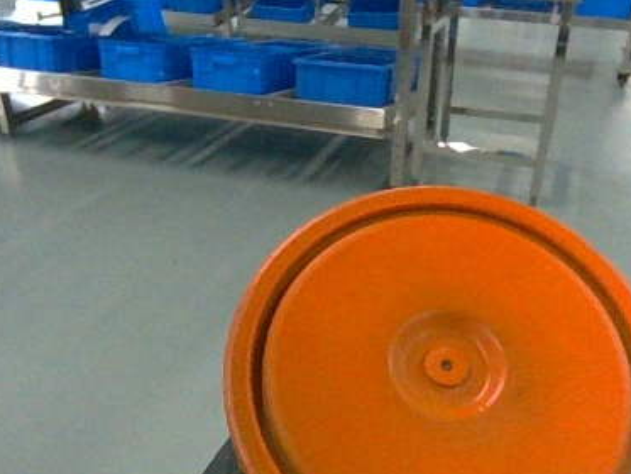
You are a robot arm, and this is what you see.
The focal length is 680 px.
| range the point at (x=175, y=90) to the orange cap @ (x=445, y=381) (centimetres) | 265 |
| the orange cap @ (x=445, y=381) camera depth (centimetres) | 7 |
| the point at (x=367, y=231) camera depth (centimetres) | 7 |
| the point at (x=472, y=420) z-depth (centimetres) | 6 |
| larger camera distance the point at (x=136, y=44) or the point at (x=374, y=346) | point at (x=136, y=44) |
| the point at (x=175, y=90) vs the point at (x=430, y=288) nearer | point at (x=430, y=288) |
